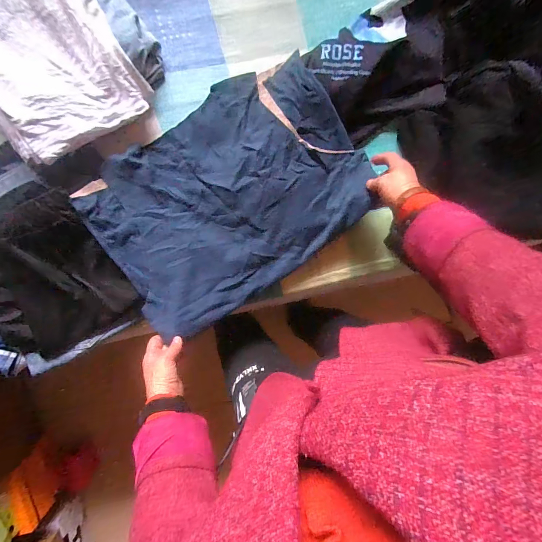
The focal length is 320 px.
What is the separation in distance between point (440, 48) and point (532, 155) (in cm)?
24.3

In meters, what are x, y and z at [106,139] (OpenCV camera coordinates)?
(-0.282, -0.226, 0.550)

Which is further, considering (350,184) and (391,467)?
(350,184)

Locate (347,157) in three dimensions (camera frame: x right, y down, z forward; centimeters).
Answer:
(13.9, -20.7, 58.4)

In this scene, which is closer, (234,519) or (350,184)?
(234,519)

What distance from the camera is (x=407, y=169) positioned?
49.3cm

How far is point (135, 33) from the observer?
1.615 ft

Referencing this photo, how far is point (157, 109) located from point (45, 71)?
16.0cm

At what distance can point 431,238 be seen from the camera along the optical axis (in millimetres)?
384

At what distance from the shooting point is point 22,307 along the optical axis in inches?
22.16

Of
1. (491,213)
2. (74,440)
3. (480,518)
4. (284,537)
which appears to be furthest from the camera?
(74,440)

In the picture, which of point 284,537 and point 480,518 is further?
point 284,537

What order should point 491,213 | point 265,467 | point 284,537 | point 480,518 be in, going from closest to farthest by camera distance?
point 480,518, point 284,537, point 265,467, point 491,213

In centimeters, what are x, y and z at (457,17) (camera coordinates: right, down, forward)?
(31.4, -42.6, 53.8)

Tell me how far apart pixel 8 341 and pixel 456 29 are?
0.96 m

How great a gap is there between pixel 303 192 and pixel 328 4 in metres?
0.34

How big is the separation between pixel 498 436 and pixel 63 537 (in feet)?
5.10

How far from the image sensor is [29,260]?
0.54m

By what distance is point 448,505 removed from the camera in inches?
3.77

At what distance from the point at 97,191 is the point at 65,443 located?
103.9cm

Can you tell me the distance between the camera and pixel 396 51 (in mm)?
561

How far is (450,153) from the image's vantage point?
58.4 cm

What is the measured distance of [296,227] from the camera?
1.940 ft
